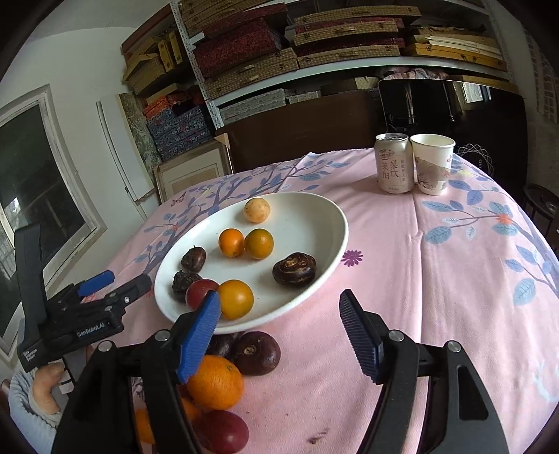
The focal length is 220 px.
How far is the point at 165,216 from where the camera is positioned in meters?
0.545

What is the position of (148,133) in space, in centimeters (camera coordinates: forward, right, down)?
(127.8, -101.6, -80.2)

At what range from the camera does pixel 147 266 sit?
360 millimetres

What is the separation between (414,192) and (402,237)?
0.387 feet

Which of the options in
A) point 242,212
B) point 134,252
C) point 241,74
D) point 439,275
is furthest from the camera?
point 241,74

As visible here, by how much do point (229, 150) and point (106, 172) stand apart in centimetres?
85.3

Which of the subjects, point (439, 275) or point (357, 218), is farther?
point (357, 218)

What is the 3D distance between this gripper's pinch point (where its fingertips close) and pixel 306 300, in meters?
0.087

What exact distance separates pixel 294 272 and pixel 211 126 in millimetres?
1325

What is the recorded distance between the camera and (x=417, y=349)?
6.2 centimetres

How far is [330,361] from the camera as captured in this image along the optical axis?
0.497 ft

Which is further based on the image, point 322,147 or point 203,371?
point 322,147

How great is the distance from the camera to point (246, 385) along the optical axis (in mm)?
152

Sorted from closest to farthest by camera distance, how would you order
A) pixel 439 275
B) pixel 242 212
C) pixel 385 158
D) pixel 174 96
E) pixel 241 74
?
pixel 439 275 < pixel 385 158 < pixel 242 212 < pixel 241 74 < pixel 174 96

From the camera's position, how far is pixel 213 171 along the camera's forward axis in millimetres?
1201

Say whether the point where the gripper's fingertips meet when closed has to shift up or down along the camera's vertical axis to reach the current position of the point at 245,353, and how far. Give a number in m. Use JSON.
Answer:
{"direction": "down", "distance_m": 0.060}

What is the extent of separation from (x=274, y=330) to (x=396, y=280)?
0.129 m

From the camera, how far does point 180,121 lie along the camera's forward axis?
1196 millimetres

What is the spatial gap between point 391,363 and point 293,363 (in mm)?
118

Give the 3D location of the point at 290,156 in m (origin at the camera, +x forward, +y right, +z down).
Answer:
(1.104, 0.049, -0.442)

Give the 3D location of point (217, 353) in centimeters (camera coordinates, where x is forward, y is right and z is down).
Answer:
(16.5, -5.6, 10.2)

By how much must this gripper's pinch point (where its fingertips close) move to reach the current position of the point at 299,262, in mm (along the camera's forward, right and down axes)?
(80, 17, -13)

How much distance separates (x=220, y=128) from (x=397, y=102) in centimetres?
96.5

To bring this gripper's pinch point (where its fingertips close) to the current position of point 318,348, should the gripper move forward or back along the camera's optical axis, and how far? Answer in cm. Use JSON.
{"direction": "forward", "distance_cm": 3.5}

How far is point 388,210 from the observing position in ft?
0.920

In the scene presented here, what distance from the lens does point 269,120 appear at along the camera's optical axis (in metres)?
1.030

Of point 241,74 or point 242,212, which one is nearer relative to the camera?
point 242,212
